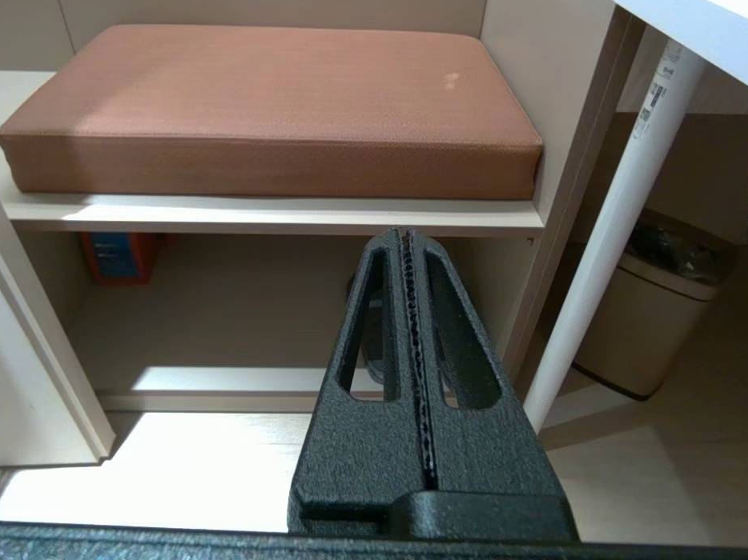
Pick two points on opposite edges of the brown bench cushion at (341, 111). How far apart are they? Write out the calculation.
Actual span ≈ 64.4 cm
Endpoints: (20, 107), (525, 114)
Span in pixels = √((525 − 20)² + (114 − 107)²) = 505 px
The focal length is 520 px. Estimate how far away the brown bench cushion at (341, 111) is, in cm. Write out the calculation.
Distance = focal length × actual span / span in pixels = 520 × 64.4 / 505 = 66.3 cm
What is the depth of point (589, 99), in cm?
53.2
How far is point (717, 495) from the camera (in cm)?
81.1
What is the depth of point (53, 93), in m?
0.68
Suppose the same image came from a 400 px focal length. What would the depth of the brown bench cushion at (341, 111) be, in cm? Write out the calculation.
Distance = focal length × actual span / span in pixels = 400 × 64.4 / 505 = 51.0 cm
